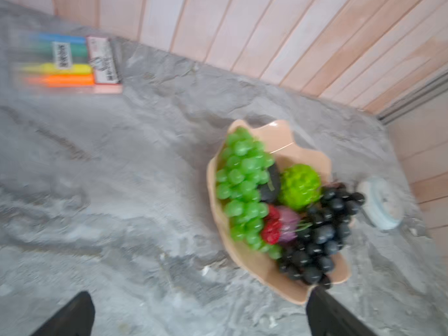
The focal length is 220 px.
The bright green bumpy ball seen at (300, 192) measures 6 cm across.
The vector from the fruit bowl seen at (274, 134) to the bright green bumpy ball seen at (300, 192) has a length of 10 cm.
